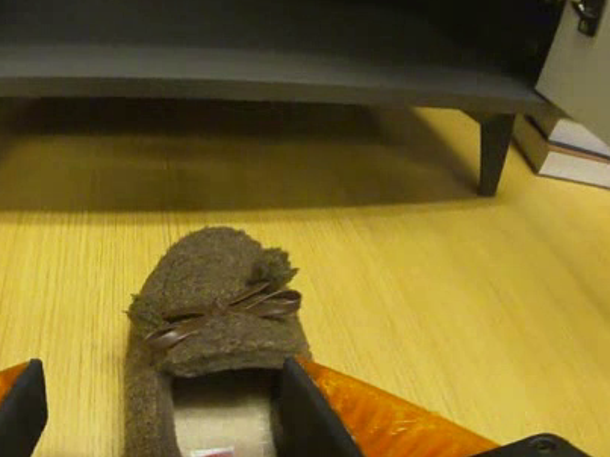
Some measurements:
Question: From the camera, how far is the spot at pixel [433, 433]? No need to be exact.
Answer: ~110 mm.

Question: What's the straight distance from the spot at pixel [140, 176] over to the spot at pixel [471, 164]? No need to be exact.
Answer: ~352 mm.

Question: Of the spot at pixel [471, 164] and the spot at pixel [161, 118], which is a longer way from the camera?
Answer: The spot at pixel [471, 164].

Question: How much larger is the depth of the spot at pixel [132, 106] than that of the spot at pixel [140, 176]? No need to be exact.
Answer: ~76 mm.

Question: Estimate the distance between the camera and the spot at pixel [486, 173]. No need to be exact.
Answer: ~451 mm.

